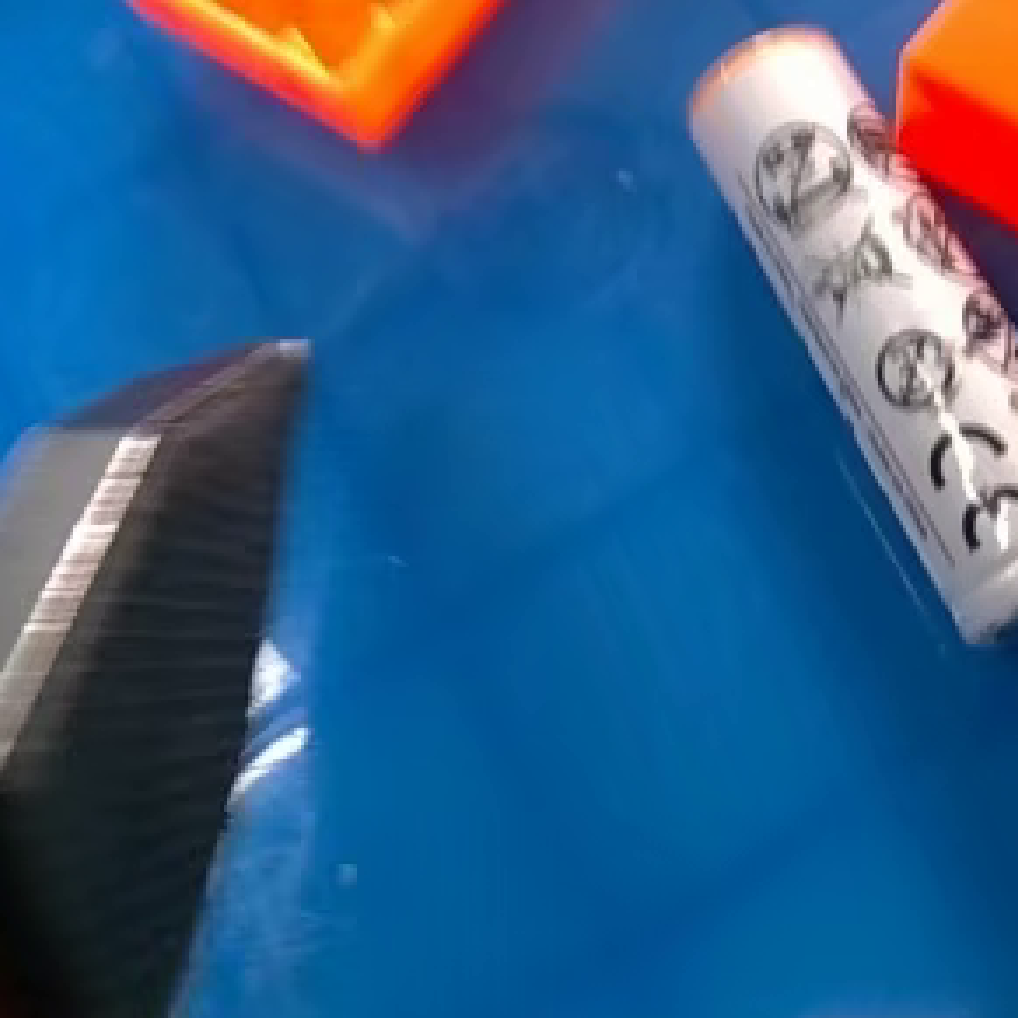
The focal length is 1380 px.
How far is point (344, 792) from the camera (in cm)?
10.5
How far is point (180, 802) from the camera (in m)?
0.073
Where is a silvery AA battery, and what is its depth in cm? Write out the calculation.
Location: (1012, 515)
Endpoints: (822, 374), (986, 280)
Apparent size = sqrt((986 - 822)^2 + (374 - 280)^2) = 189 px
True size: about 1.3 cm
Depth = focal length * true size / apparent size = 1380 * 1.3 / 189 = 9.5 cm
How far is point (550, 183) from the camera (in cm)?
12.5
